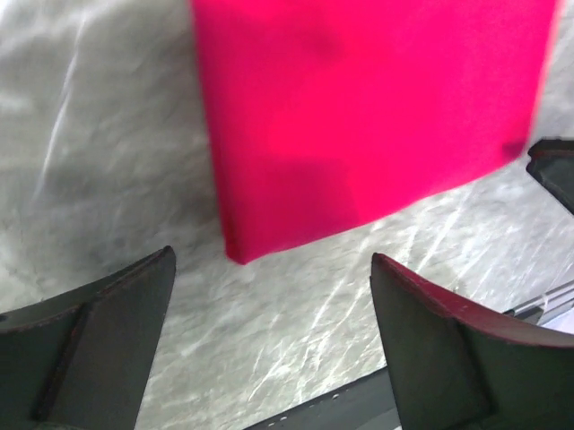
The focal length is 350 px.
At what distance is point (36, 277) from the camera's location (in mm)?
130

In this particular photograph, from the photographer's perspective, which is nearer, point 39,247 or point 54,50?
point 54,50

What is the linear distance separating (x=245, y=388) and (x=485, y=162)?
217mm

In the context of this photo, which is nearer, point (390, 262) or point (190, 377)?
point (390, 262)

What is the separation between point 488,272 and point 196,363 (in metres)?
0.307

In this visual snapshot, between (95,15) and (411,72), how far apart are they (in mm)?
136

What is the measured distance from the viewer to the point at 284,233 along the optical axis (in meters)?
0.176

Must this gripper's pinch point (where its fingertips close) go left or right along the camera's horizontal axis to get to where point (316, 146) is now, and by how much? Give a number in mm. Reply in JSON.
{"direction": "right", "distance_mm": 20}

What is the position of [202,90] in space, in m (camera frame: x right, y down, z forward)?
(-0.031, -0.048, 0.132)

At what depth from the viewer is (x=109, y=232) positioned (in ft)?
0.450

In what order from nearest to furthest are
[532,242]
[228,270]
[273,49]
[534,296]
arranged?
[273,49]
[228,270]
[532,242]
[534,296]

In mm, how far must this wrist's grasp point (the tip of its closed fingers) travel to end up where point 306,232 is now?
38

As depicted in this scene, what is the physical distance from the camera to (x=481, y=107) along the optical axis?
206 millimetres

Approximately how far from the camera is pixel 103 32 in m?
0.109

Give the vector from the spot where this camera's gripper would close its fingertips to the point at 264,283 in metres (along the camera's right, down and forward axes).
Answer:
(-0.006, 0.019, 0.045)

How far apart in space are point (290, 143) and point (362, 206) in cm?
6.2

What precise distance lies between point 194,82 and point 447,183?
0.170 metres

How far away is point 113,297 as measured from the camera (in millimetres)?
97

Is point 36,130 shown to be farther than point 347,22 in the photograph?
No

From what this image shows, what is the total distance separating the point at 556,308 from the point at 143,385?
0.693 meters

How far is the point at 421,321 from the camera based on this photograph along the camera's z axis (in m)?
0.092

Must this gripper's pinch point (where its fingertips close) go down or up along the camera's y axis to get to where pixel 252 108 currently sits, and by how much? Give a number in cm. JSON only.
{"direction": "up", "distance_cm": 6.1}

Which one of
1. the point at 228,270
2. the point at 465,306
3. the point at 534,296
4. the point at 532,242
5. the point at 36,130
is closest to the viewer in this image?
the point at 465,306

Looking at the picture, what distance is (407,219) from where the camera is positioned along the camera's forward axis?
23.9 cm

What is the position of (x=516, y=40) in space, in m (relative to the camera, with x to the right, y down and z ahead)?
(0.132, -0.101, 0.199)

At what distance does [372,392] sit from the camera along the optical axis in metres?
0.330

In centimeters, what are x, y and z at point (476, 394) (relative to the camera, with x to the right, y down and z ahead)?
(3.6, 3.4, 6.6)
